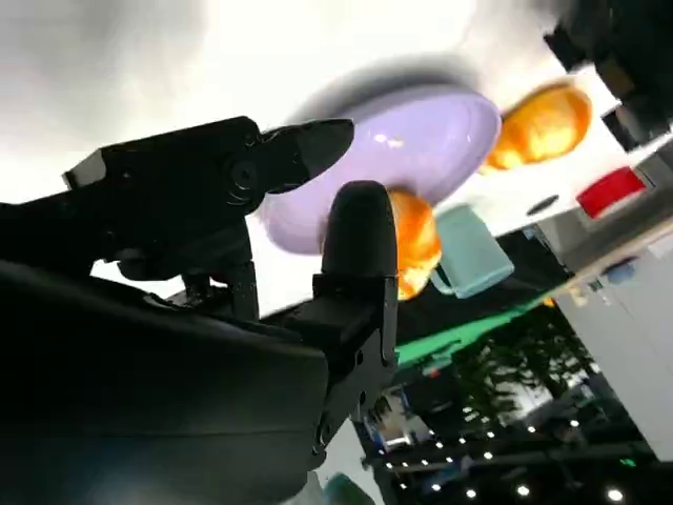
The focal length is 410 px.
The range from the camera to the plate at (401, 146) is 1.0 feet.
Measured in 3D, the distance from the spot at (405, 85) to the plate at (401, 146) is 0.2 feet.
The vector from the spot at (592, 400) to the spot at (490, 410) has a length of 3.0 feet.
